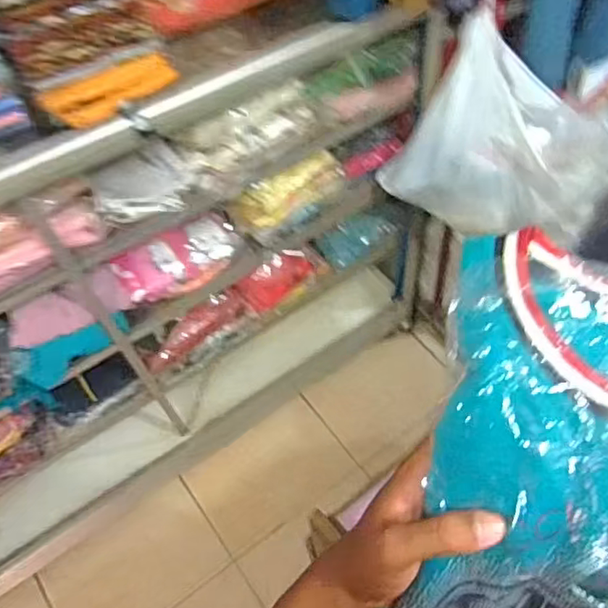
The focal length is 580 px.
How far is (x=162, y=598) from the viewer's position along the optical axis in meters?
1.471

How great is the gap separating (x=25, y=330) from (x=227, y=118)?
1.573 feet

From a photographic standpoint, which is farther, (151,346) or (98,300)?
(151,346)

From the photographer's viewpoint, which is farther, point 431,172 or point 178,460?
point 178,460

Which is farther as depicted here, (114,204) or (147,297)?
(147,297)

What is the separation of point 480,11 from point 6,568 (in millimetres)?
1532

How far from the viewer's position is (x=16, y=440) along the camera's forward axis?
120.6cm

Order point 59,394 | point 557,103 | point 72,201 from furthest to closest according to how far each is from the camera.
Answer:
point 59,394, point 557,103, point 72,201

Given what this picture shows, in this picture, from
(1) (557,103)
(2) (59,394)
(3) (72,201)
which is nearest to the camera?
(3) (72,201)

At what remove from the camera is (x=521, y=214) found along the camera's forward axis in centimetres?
116.7

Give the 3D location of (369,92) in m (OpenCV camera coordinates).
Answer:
(0.131, -0.387, 1.095)

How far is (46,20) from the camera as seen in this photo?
74.8cm

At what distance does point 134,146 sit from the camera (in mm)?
868

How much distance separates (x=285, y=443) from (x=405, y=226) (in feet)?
2.223

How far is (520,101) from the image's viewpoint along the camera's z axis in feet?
3.462

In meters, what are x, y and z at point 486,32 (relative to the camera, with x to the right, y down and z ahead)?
(0.329, -0.475, 1.020)

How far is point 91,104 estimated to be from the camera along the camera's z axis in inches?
32.24

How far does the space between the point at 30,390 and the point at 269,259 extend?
0.529 metres

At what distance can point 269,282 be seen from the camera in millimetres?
1345

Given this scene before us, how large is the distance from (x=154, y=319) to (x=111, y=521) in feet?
2.005

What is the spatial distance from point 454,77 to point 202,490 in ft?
3.790

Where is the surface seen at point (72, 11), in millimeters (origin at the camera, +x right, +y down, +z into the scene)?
(-270, -350, 776)

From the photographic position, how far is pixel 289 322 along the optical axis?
1.644 metres
